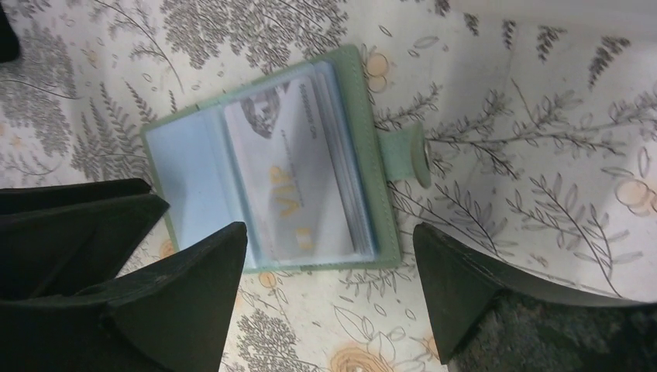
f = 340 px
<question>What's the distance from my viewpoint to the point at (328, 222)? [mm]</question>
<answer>161 mm</answer>
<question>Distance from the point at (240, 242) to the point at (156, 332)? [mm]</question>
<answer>65 mm</answer>
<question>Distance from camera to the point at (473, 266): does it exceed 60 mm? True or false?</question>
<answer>true</answer>
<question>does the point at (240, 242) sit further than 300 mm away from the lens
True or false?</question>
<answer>false</answer>
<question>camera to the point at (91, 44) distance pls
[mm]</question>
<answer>231 mm</answer>
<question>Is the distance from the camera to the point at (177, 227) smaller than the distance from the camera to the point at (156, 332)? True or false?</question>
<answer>false</answer>
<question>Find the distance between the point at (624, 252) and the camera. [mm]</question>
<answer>119 mm</answer>
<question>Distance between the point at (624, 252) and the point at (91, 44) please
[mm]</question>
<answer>320 mm</answer>
